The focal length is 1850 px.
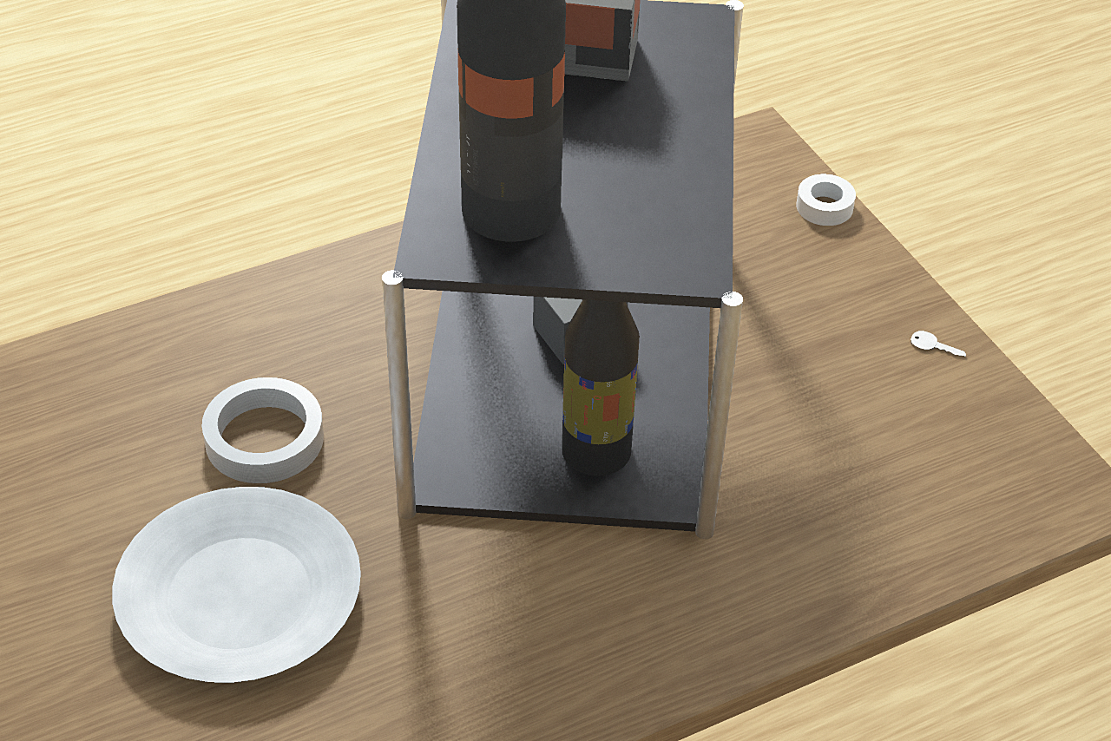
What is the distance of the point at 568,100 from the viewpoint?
151.2 cm

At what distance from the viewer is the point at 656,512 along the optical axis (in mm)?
1542

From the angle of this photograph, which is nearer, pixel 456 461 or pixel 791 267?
pixel 456 461

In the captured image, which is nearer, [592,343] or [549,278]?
[549,278]

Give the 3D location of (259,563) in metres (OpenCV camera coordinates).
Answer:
(-0.242, 0.157, 1.505)

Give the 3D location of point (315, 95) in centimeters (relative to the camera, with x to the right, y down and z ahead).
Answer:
(-40.0, -45.9, 307.5)

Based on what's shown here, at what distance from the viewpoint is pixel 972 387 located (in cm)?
166.5

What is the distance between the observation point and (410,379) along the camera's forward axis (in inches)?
65.32

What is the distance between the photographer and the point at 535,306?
167.2cm

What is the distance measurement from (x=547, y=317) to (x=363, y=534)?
26.8cm

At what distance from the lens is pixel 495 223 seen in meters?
1.38

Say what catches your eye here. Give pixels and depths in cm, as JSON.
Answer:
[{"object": "plate", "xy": [236, 584], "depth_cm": 149.0}, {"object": "key", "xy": [932, 344], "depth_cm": 169.9}]

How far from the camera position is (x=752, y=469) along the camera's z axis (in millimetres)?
1591

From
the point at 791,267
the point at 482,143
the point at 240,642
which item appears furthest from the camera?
the point at 791,267

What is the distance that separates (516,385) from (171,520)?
0.33 meters

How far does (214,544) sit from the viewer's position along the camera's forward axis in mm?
1518

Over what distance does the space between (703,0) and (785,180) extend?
1497 mm

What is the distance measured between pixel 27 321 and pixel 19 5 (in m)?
0.81
